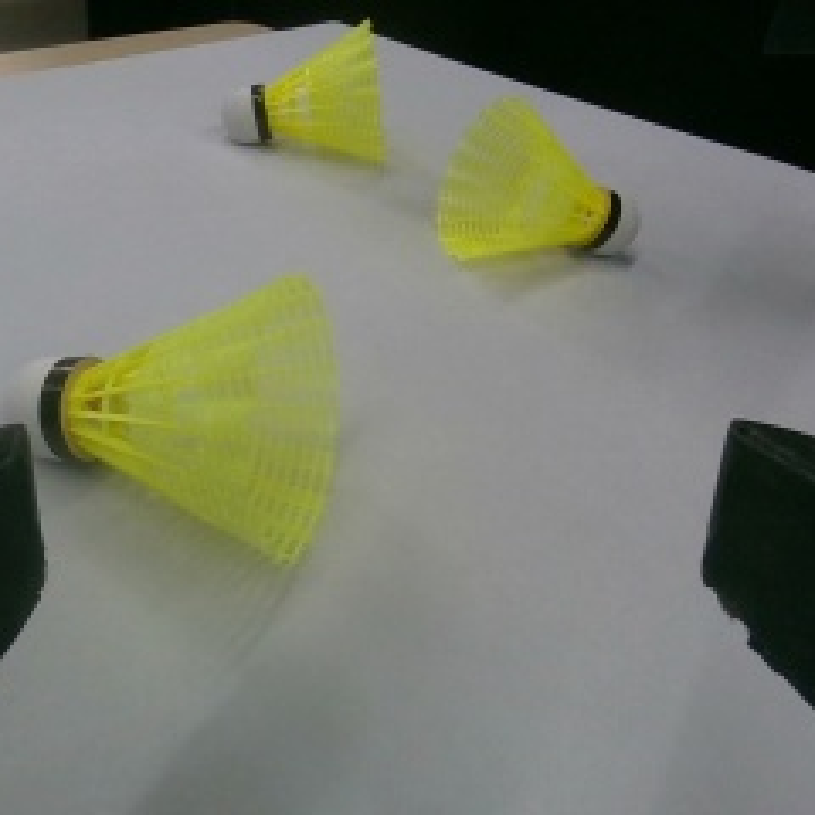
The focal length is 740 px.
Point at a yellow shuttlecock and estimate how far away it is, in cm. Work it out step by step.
Location: (317, 110)
Opposite edges: (224, 107), (380, 90)
Apparent span = √((380 − 224)² + (107 − 90)²) = 157 px
True span ≈ 7.7 cm
Distance from the camera = focal length × true span / apparent span = 740 × 7.7 / 157 = 36.3 cm
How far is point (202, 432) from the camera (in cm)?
15.0
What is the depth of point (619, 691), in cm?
16.0
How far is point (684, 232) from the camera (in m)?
0.35
